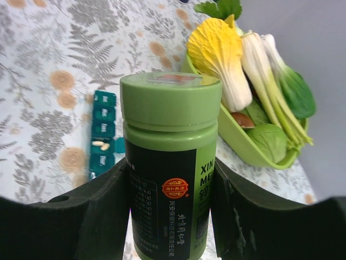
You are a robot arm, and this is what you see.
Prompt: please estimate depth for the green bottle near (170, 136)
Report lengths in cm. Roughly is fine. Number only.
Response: 9

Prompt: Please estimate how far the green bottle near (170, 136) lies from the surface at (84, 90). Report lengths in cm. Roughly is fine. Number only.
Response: 35

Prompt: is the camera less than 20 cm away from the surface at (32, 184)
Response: no

